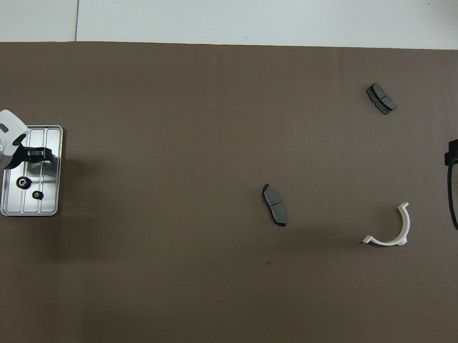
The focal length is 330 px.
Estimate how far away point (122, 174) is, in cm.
88.1
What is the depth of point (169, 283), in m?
0.846
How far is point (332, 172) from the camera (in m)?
0.885
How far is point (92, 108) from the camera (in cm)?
89.6
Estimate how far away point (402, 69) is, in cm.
92.7
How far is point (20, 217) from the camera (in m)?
0.851
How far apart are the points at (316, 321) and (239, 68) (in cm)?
70.5
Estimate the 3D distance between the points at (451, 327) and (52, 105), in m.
1.196
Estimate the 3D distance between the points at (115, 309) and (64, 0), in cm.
87.4
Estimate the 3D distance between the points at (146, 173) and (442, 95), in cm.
85.0
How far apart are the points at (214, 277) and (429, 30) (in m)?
0.928
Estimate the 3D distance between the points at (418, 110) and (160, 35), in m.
0.751
